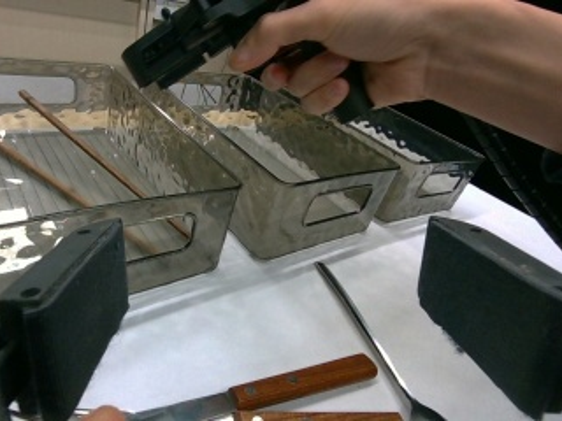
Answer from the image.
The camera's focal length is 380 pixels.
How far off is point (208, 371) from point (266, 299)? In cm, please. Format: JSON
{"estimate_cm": 7.6}
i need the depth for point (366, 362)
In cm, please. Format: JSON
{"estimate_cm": 24.3}
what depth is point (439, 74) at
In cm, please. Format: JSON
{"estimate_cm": 22.5}
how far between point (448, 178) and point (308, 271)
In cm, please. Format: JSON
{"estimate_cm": 22.6}
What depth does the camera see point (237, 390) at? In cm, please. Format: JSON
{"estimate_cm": 19.8}
